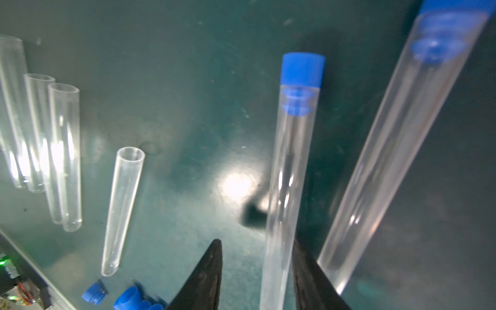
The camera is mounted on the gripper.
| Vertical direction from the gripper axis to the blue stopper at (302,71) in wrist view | up |
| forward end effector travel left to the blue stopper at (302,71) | 1.3cm |
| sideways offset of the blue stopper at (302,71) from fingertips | right by 1.9cm |
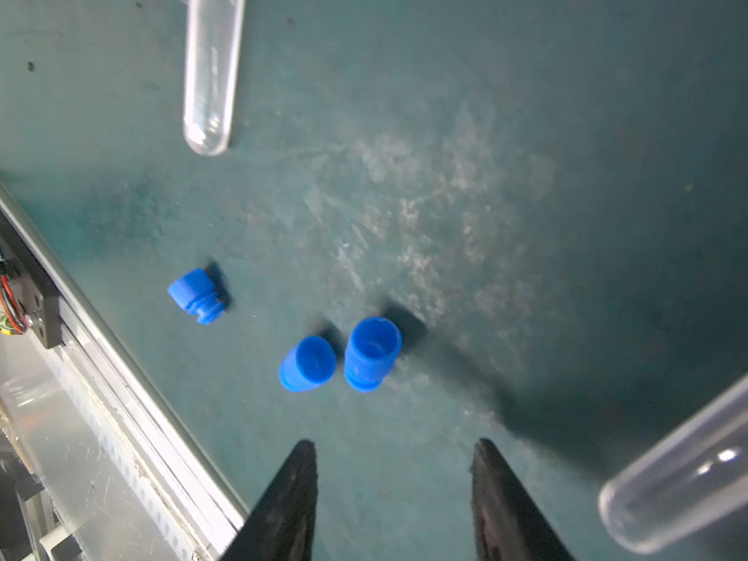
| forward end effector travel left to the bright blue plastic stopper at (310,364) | 3.3cm |
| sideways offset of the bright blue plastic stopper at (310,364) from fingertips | left by 2.6cm |
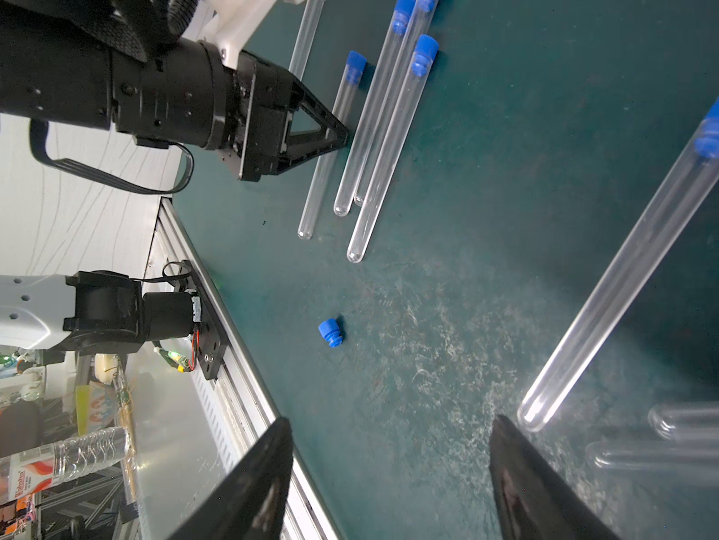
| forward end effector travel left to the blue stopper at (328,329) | 14.2cm |
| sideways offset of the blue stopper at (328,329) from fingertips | left by 4.9cm |
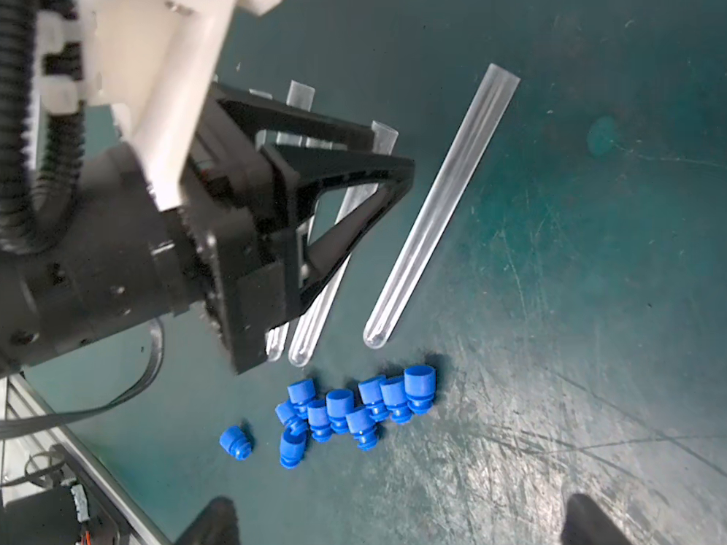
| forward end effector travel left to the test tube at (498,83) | 18.8cm |
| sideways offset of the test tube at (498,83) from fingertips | right by 5.1cm |
